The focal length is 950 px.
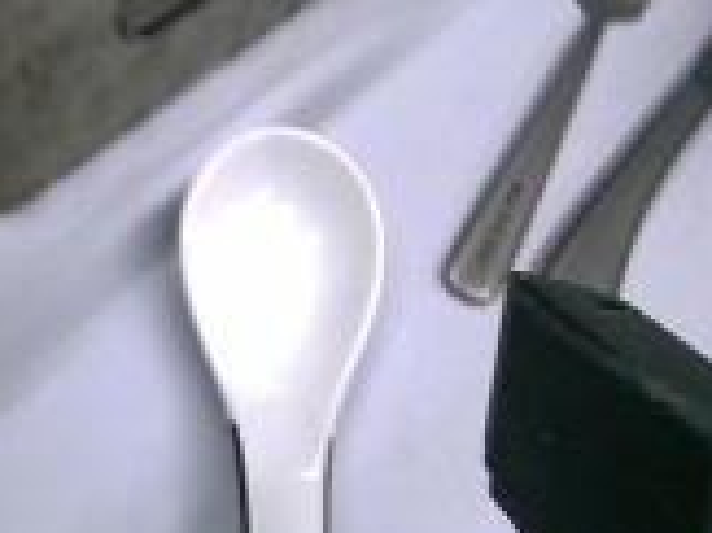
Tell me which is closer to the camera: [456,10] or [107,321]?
[107,321]

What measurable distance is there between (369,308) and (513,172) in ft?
0.222

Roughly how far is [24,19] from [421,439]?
113mm

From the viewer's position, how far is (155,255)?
20.7 centimetres

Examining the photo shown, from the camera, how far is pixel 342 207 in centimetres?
21.5

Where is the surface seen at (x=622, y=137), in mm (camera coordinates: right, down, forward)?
(69, -35, 279)

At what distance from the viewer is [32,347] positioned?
184 mm

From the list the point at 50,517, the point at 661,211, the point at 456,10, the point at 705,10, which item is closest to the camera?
the point at 50,517

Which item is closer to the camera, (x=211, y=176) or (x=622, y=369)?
(x=622, y=369)

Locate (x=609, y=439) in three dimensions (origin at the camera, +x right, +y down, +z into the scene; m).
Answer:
(0.020, 0.014, 0.085)

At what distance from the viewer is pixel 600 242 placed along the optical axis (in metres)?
0.245

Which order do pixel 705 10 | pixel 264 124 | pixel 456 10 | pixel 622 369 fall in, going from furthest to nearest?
pixel 705 10
pixel 456 10
pixel 264 124
pixel 622 369

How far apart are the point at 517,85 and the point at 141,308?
0.444 feet

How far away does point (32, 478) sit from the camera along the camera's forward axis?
0.549 feet

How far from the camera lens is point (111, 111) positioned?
21.0 cm

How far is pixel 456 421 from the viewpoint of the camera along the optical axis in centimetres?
20.5

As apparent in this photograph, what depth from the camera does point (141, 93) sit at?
0.218 meters

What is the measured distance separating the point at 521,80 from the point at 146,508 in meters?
0.169

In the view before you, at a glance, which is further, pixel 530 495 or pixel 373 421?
pixel 373 421

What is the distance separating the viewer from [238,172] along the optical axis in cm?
20.7

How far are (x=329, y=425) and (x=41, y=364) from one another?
59 mm

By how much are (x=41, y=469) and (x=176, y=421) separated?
0.028m

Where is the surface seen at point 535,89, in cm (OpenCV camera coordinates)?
(4.8, -4.9, 28.2)
